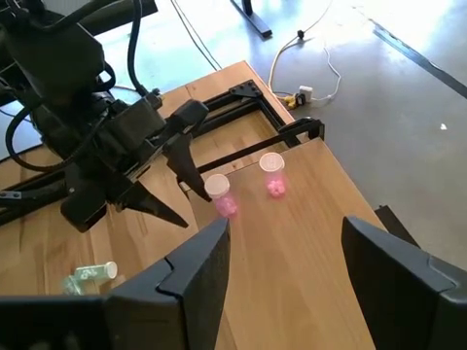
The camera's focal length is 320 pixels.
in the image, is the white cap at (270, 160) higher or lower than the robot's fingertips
In the image, the white cap at (270, 160) appears higher than the robot's fingertips.
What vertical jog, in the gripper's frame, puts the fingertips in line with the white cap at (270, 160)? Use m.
Move 0.052m down.
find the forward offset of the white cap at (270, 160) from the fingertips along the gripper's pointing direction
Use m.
Estimated 0.236m.
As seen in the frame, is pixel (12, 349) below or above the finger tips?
Pixel (12, 349) appears below the finger tips in the frame.
